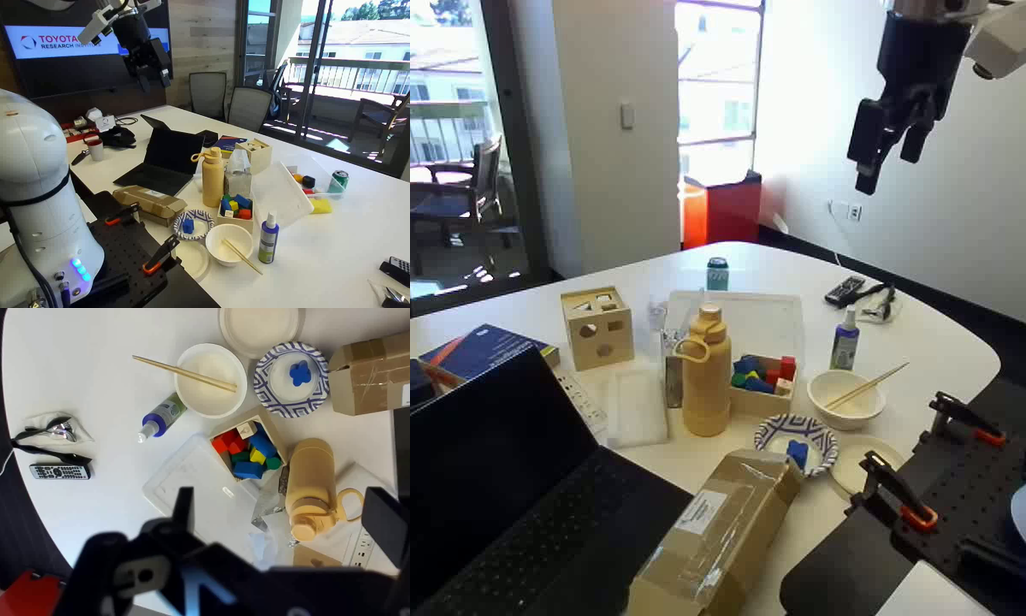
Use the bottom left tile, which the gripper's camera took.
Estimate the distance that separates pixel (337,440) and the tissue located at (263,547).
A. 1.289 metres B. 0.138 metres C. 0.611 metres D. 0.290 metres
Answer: D.
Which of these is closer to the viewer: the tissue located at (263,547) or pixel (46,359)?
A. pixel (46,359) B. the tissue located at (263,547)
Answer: B.
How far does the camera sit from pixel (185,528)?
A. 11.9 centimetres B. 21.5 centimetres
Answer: A.
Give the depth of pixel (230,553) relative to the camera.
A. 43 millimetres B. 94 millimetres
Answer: B.
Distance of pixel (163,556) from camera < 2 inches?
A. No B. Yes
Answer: A.
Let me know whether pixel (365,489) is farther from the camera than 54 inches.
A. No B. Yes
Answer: A.
